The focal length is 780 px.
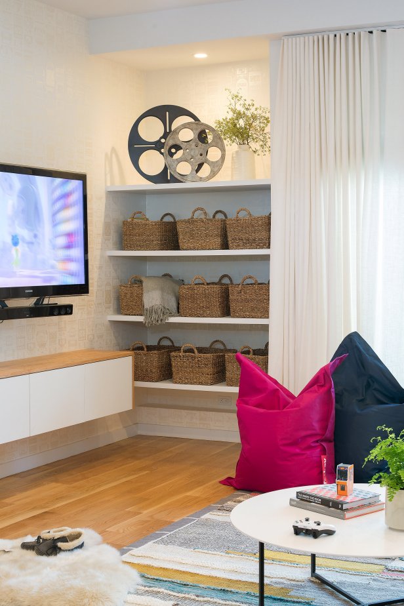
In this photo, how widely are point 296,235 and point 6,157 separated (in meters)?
1.71

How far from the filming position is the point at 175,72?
5523 millimetres

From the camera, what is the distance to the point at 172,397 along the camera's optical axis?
18.3ft

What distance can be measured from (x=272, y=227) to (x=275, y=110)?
0.69m

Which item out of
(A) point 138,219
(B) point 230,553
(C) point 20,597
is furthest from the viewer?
(A) point 138,219

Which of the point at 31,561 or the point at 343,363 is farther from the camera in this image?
the point at 343,363

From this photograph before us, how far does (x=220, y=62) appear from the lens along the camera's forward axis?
17.4ft

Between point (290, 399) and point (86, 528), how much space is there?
1.26m

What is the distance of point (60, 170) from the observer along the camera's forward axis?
4.70m

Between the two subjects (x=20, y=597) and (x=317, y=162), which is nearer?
(x=20, y=597)

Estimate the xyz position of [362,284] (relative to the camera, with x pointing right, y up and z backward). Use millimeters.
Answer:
(909, 106, -4438)

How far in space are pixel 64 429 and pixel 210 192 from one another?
187cm

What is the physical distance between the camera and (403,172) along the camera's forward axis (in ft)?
14.1

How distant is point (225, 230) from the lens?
5047mm

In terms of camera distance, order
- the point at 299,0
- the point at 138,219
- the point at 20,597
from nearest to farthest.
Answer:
the point at 20,597 < the point at 299,0 < the point at 138,219

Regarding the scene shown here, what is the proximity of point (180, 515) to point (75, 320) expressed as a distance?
1.70 meters

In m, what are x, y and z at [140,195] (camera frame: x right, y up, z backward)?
(-0.44, 0.77, -5.62)

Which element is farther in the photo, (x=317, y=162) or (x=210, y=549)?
(x=317, y=162)

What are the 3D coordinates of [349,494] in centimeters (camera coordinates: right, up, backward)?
(50, -65, -266)

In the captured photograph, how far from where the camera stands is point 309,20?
444 centimetres

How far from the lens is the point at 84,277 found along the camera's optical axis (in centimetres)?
470

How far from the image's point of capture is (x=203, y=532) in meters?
3.43

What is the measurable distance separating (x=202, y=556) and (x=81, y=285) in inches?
79.9
